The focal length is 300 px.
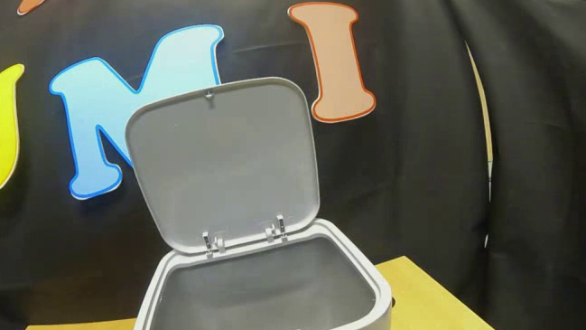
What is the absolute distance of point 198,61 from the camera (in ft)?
1.57

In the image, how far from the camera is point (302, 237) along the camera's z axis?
32.8 centimetres

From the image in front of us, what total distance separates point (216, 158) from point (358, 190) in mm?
407

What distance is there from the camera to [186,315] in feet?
0.92

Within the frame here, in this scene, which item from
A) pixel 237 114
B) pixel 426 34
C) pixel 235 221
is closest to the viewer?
pixel 237 114

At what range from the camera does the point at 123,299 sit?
20.25 inches

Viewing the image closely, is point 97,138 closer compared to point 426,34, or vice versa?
point 97,138

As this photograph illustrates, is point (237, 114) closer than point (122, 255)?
Yes

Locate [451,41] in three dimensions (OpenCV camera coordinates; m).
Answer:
(0.389, -0.372, 0.575)

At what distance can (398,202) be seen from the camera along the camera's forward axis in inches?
26.34

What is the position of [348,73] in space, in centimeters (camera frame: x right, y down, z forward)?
(11.7, -22.1, 57.3)

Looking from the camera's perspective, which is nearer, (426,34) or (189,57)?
(189,57)

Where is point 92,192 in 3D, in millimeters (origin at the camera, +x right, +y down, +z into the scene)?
(-376, 39, 447)

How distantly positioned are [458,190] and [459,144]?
12.9 cm

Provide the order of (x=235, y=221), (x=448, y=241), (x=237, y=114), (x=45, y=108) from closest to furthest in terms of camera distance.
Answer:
1. (x=237, y=114)
2. (x=235, y=221)
3. (x=45, y=108)
4. (x=448, y=241)

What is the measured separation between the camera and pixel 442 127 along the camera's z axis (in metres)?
0.62

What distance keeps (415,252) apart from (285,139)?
57.4 centimetres

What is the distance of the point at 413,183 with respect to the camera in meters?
0.66

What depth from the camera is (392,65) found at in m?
0.61

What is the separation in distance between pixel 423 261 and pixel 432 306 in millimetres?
233

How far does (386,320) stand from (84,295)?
26.83 inches

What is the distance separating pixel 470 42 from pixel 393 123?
327mm

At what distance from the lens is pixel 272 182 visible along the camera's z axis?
31.5 cm
